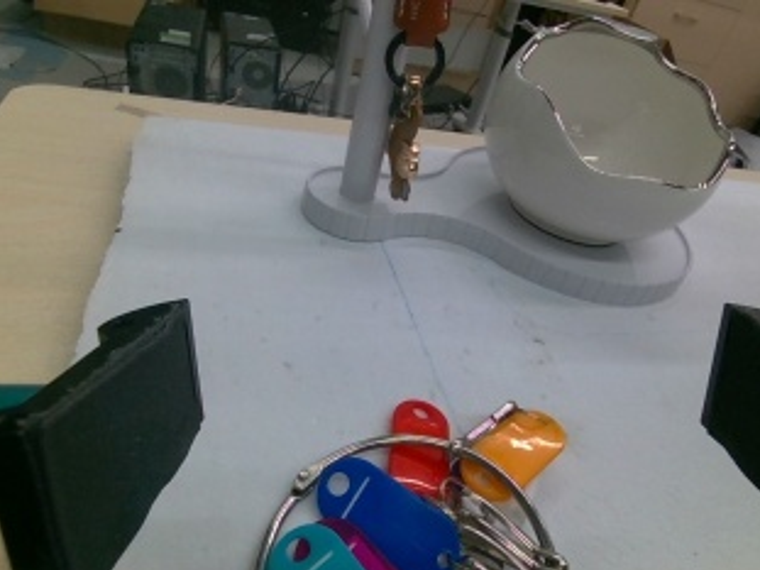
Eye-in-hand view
To end up at the orange tag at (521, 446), does the egg-shaped white bowl at (609, 140) have to move farther from the camera or closer to it?

closer

The orange tag won't move. To reach it, does the egg-shaped white bowl at (609, 140) go up or down in the image?

down

In which horizontal direction must the egg-shaped white bowl at (609, 140) be translated to be centred in the frame?

left

I need to know whether the egg-shaped white bowl at (609, 140) is too wide for fingers that open to 0.07 m. Is it?

yep

